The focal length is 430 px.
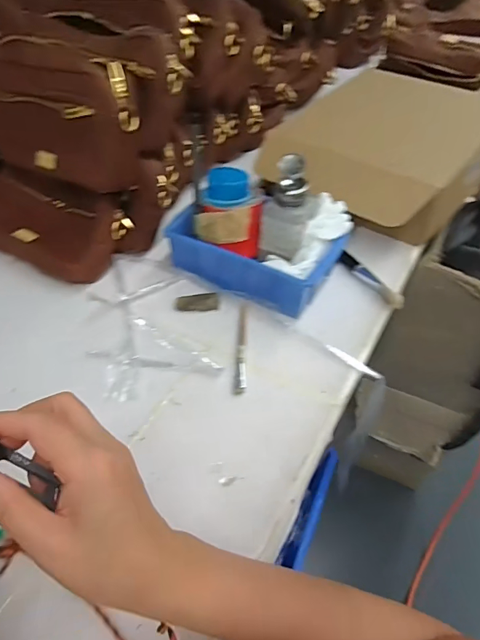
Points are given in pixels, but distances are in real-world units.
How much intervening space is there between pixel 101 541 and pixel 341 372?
320 millimetres

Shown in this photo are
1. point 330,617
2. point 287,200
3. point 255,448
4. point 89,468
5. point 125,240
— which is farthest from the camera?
point 125,240

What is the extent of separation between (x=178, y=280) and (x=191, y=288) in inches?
0.97

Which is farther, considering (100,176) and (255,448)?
(100,176)

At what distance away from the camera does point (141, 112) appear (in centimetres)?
51.2

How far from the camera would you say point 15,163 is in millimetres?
565

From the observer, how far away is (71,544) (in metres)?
0.20

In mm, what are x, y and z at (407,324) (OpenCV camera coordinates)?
(330, 16, 856)

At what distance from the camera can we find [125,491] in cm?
21.8

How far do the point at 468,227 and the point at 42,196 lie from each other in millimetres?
790

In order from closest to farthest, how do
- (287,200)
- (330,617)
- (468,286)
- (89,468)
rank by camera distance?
(89,468) < (330,617) < (287,200) < (468,286)

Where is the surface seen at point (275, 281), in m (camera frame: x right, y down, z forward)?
(0.041, -0.039, 0.501)

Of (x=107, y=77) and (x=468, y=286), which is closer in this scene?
(x=107, y=77)

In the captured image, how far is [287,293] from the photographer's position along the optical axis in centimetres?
49.9

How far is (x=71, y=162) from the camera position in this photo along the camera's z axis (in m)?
0.52

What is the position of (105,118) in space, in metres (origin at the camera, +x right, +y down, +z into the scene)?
(-0.143, -0.208, 0.482)

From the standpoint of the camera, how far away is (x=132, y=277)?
567 mm

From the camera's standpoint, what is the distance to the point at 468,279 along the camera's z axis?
2.178ft

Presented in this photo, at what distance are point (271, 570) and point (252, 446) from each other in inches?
5.68

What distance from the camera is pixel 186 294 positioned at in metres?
0.54

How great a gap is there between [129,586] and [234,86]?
0.70m

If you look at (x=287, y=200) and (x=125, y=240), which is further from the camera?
(x=125, y=240)

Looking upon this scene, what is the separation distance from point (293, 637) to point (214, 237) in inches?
16.79
